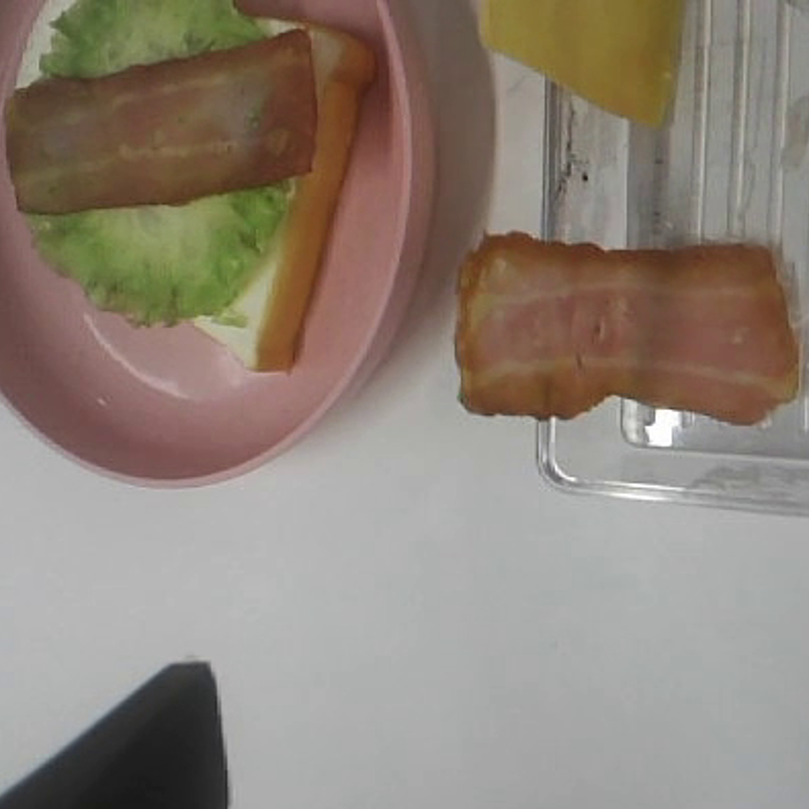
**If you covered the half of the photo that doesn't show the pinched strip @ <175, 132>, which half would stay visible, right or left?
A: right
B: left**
B: left

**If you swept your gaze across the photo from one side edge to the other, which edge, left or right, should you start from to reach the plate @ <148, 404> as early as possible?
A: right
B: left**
B: left

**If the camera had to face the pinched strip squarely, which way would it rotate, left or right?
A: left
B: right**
A: left

